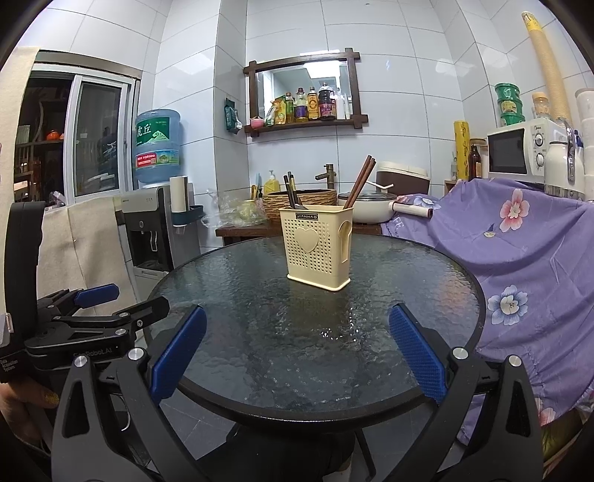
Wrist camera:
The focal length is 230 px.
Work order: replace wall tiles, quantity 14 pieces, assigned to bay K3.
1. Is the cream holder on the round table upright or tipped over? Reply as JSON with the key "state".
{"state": "upright"}
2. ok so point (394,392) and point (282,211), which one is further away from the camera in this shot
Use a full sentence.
From the camera's viewpoint, the farther of point (394,392) and point (282,211) is point (282,211).
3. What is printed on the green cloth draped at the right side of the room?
The cloth draped on the right is purple, not green, and it has flowers printed on it.
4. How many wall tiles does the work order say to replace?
14 pieces
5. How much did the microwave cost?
Can't tell from the photo.
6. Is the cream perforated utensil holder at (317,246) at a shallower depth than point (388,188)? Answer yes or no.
yes
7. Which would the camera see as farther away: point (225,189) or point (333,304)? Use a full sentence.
In terms of distance to the camera, between point (225,189) and point (333,304) the larger belongs to point (225,189).
